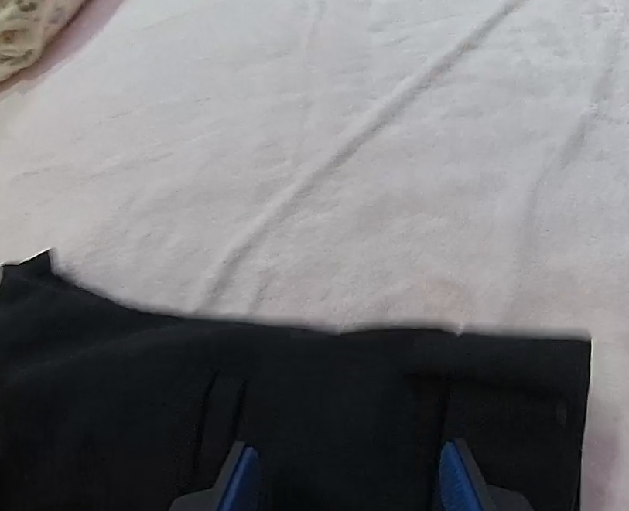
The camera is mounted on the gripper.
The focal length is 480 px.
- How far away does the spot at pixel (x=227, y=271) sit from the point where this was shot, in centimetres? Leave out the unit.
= 24
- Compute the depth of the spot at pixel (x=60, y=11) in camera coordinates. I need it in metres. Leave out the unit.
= 0.52
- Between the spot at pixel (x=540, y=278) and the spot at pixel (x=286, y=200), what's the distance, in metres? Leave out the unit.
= 0.13
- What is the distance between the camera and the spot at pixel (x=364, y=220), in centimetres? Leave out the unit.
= 23
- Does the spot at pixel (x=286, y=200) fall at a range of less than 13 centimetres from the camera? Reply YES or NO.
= NO
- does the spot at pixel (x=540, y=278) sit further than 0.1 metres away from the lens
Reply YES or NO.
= YES
